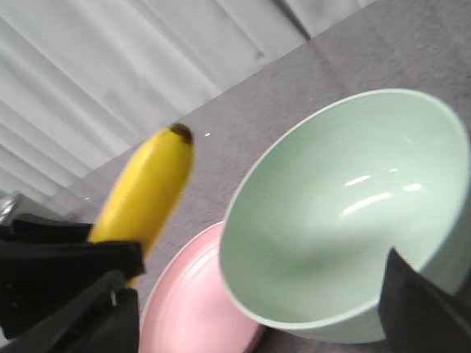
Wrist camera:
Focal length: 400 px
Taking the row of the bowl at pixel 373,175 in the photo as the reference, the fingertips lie below it.
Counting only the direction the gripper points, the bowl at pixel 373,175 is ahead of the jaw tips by 242 millimeters.
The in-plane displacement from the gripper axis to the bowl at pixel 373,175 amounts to 107 millimeters right and 45 millimeters down.
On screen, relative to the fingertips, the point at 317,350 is lower.
